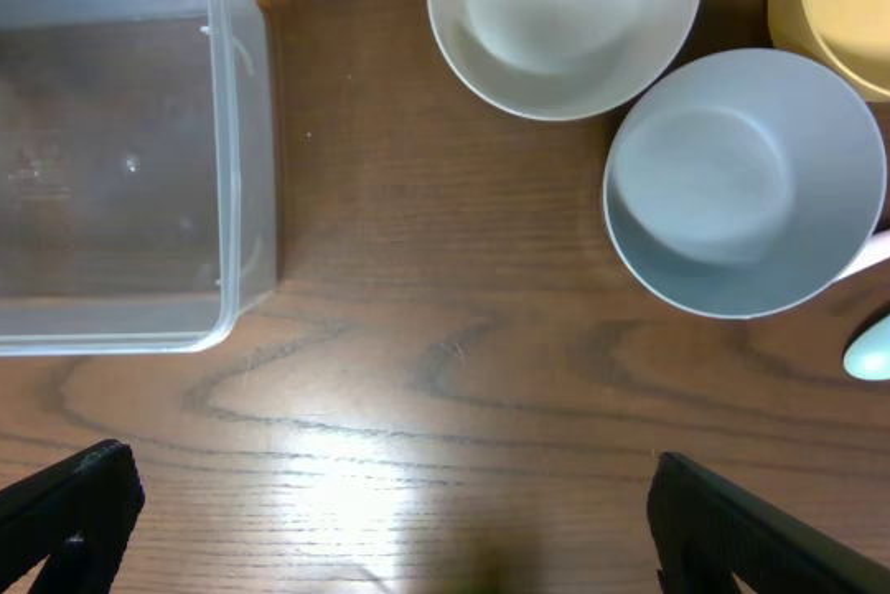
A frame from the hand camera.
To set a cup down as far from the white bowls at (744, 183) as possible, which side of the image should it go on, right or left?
left
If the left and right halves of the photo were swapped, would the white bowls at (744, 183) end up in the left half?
yes
